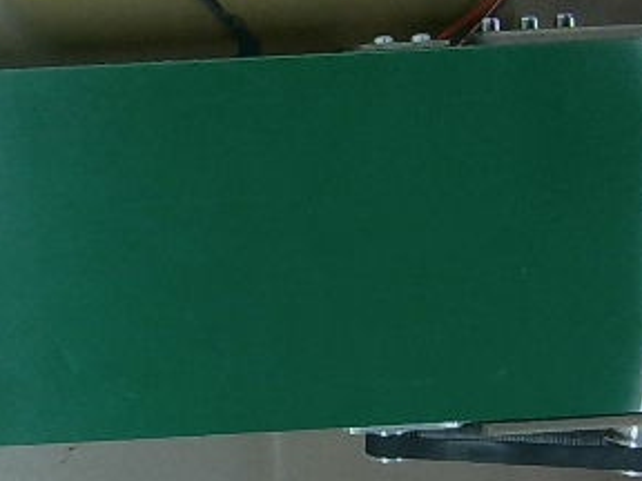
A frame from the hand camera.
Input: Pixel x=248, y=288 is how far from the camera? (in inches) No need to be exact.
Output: Close to 16 in.
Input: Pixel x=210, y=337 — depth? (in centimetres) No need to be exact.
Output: Around 41 cm.
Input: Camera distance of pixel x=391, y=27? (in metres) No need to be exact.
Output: Its depth is about 0.47 m.
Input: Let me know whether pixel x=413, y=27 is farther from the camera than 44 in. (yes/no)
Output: No
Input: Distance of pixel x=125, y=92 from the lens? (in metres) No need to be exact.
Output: Roughly 0.39 m from the viewpoint.
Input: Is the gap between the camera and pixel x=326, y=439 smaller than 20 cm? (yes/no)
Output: No
